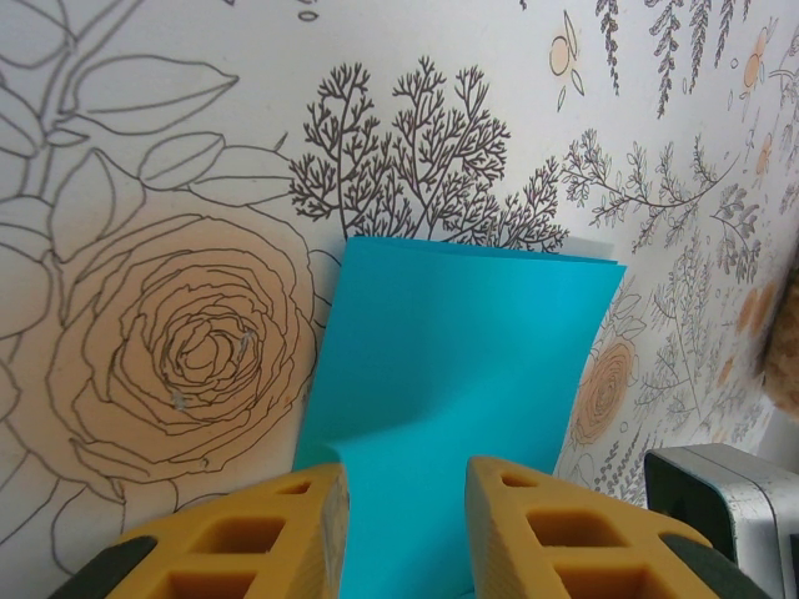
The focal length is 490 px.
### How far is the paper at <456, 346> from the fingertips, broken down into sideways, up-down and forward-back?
1.1 cm to the right / 1.8 cm up / 2.0 cm forward

